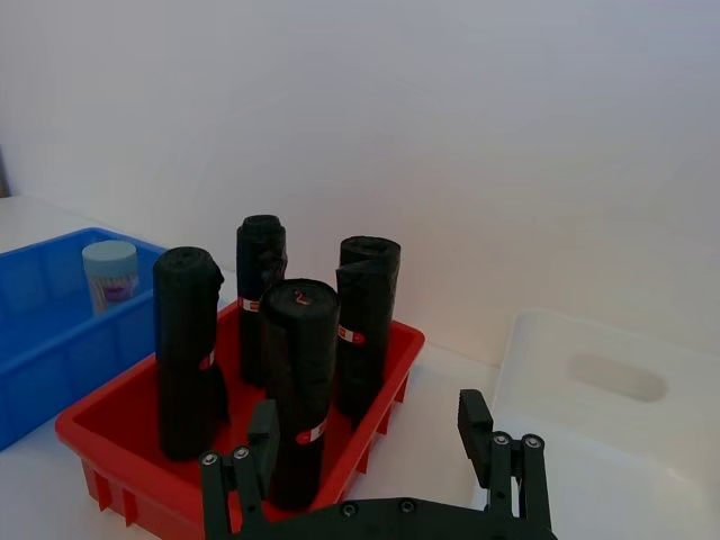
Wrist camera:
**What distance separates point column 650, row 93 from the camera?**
About 0.358 m

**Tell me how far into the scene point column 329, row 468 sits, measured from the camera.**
About 0.348 m

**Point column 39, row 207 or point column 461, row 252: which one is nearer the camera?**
Point column 461, row 252

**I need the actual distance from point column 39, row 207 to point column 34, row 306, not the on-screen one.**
About 0.342 m

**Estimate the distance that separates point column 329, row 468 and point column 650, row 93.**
About 0.398 m

